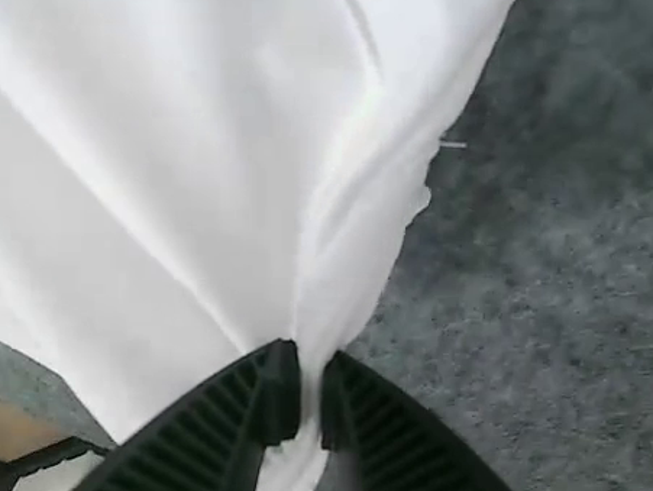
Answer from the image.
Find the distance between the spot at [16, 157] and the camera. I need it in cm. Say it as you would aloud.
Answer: sixteen centimetres
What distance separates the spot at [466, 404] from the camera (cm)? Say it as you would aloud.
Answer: twenty centimetres
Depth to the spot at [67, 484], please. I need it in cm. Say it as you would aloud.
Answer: twenty-five centimetres
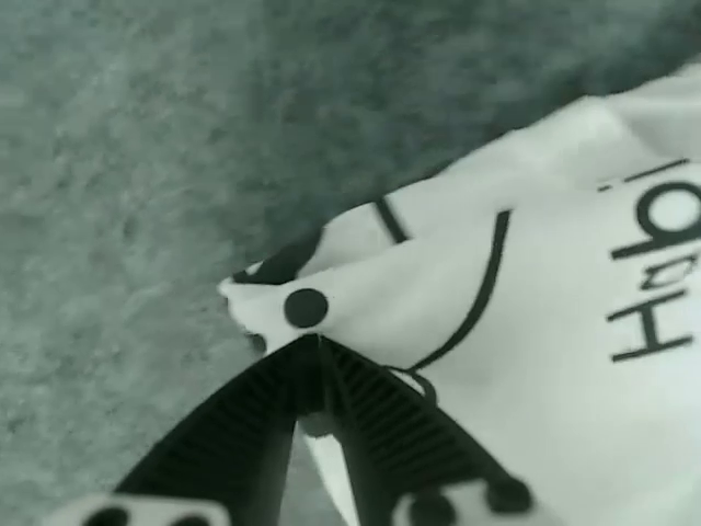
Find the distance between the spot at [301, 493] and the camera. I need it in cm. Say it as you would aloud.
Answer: fifteen centimetres
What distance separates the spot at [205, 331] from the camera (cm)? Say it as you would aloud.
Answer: fifteen centimetres
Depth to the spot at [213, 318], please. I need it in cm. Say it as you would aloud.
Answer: fifteen centimetres
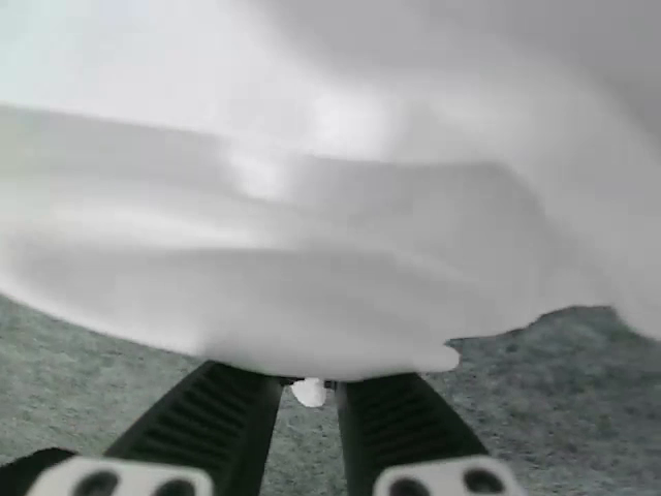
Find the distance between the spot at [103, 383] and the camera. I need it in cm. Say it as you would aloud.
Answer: seventeen centimetres
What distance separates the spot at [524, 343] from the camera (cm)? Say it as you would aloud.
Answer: eleven centimetres
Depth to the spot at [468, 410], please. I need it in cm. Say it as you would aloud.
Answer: fourteen centimetres
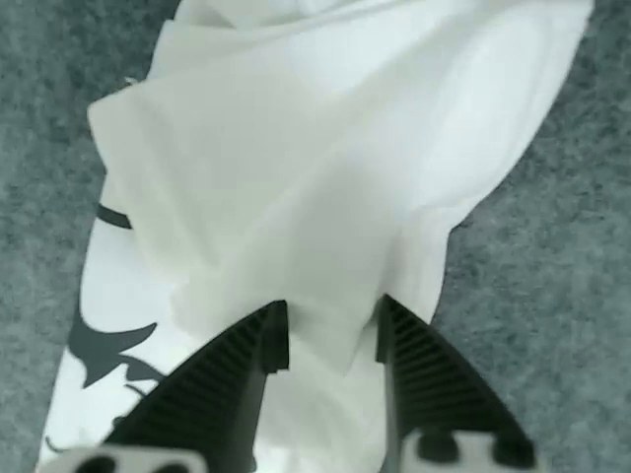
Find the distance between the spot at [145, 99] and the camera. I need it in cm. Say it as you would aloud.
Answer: thirteen centimetres
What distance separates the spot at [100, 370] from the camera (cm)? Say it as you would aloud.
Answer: sixteen centimetres
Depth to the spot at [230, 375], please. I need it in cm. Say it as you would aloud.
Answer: ten centimetres
